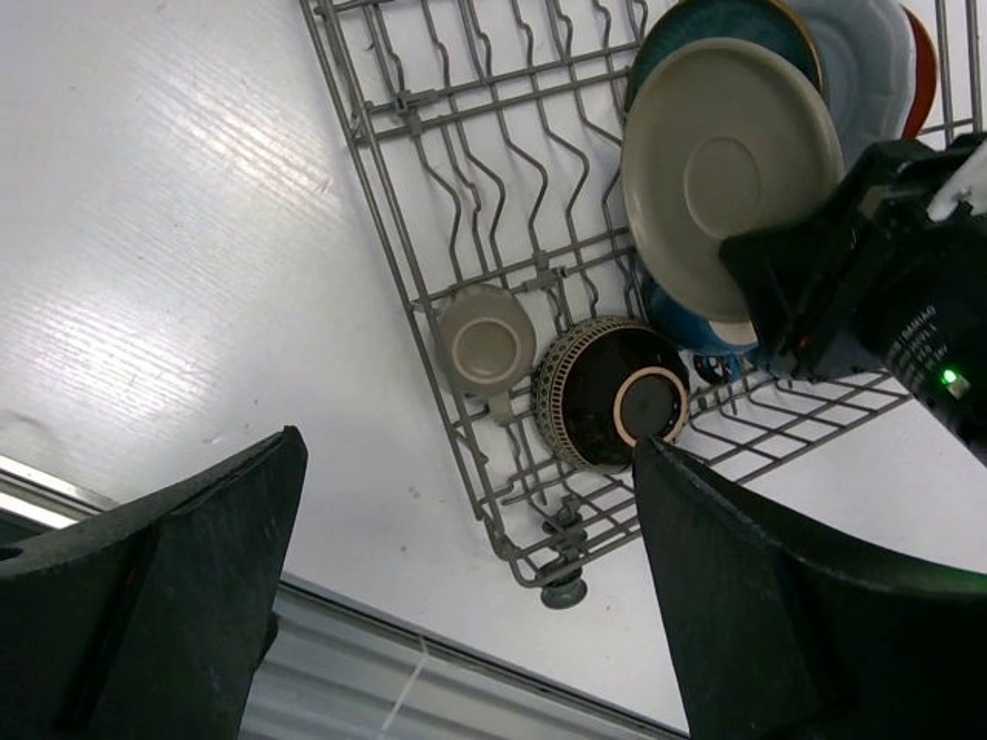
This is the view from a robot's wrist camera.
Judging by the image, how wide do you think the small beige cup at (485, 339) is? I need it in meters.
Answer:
0.062
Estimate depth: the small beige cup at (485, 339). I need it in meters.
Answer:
0.347
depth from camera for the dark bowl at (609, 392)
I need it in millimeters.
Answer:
371
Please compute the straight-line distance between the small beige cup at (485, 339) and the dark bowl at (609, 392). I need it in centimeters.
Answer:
8.6
